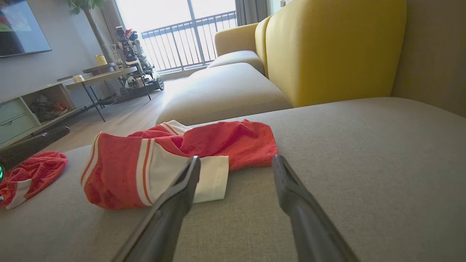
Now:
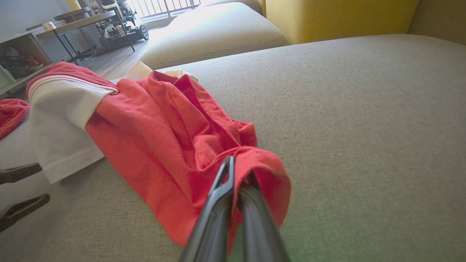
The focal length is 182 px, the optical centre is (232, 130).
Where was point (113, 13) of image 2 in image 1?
[135, 69]
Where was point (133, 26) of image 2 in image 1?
[151, 78]
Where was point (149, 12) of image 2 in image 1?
[165, 66]
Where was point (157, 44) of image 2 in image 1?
[176, 101]
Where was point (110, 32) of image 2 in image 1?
[129, 83]
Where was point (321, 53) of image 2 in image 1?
[315, 120]
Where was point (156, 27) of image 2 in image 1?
[170, 79]
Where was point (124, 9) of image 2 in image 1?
[144, 65]
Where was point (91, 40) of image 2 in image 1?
[112, 89]
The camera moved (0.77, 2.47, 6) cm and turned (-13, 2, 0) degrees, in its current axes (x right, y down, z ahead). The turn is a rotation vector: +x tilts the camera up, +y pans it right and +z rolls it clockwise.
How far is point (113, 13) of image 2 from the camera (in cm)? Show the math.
Match in image 1: (135, 69)
Lens distortion: too large to triangulate
Depth ≈ 180.5 cm
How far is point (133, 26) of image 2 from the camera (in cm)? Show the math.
Match in image 1: (151, 78)
Lens distortion: small
Corrected for the turn = (151, 78) rotated by (13, -2, 0) degrees = (135, 28)
Disparity in x = 135 - 133 = 2 px, too small to triangulate
Depth ≈ 235.8 cm
